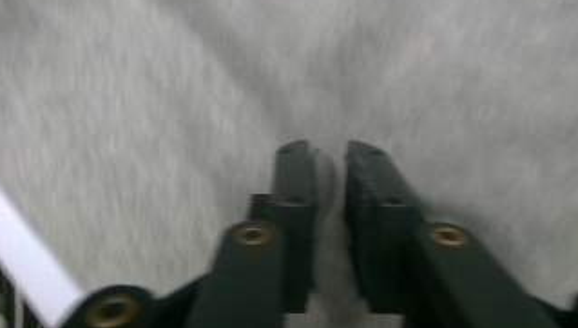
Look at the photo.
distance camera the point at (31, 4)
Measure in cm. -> 15.0 cm
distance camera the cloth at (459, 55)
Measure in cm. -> 11.4 cm
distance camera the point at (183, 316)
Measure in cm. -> 6.4 cm
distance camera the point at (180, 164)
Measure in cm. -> 10.3 cm
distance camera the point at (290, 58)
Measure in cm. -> 11.8 cm
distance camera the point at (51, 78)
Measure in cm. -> 13.5 cm
